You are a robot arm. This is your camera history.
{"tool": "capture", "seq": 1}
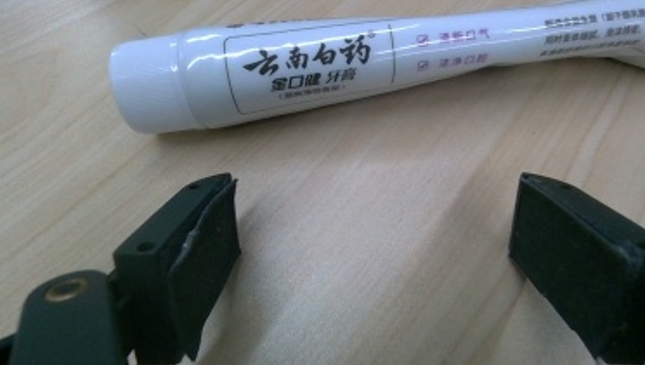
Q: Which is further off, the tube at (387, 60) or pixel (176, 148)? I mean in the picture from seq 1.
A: pixel (176, 148)
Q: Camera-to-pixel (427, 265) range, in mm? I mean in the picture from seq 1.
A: 105 mm
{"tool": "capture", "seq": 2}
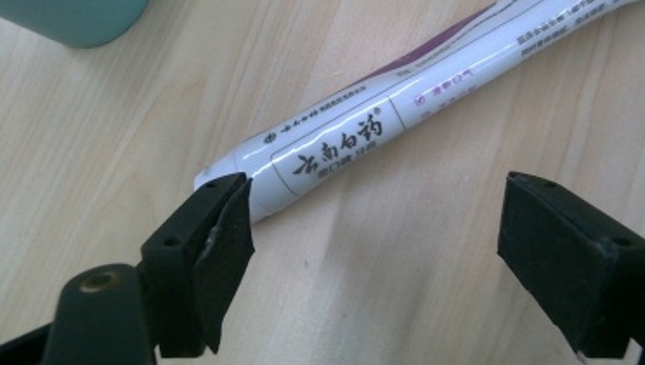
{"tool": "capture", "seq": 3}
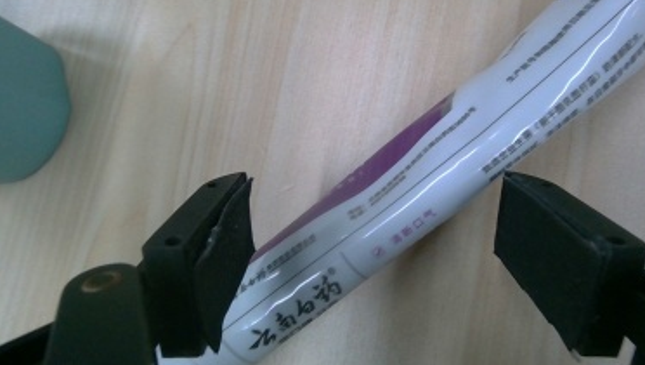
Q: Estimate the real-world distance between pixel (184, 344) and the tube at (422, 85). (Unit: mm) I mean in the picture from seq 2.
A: 96 mm
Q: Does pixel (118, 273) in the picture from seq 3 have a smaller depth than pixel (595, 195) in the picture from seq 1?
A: yes
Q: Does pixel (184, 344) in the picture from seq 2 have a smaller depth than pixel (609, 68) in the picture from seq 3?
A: yes
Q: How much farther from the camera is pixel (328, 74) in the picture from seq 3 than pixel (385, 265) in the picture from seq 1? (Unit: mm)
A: 40 mm
